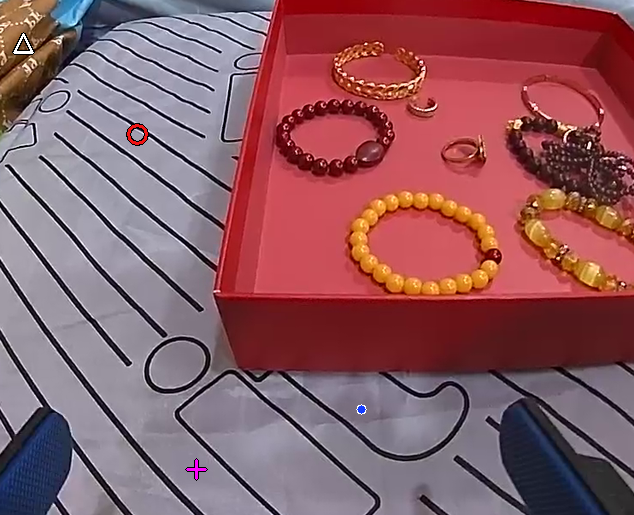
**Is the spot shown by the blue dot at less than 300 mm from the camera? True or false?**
True

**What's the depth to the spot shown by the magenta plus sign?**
Roughly 169 mm.

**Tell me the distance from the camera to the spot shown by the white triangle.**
About 348 mm.

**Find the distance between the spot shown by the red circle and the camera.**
Estimated at 294 mm.

